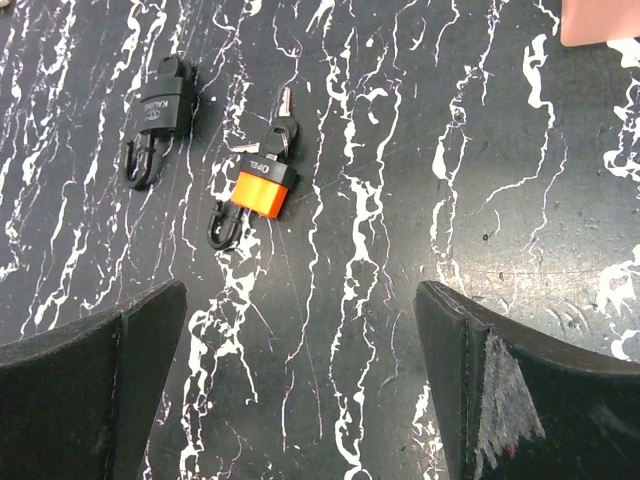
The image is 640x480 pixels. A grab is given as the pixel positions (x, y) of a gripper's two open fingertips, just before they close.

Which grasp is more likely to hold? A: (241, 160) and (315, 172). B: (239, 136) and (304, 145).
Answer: A

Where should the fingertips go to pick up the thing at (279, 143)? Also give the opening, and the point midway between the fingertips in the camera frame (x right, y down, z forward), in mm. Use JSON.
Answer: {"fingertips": [[240, 154], [308, 200]], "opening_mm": 83, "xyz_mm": [-39, -54, 318]}

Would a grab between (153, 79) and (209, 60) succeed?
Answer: No

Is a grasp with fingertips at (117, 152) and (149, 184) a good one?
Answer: No

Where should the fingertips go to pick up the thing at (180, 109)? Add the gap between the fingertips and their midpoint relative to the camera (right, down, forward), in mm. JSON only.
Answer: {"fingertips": [[141, 138], [200, 73]], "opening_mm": 88, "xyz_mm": [-148, -135, 385]}

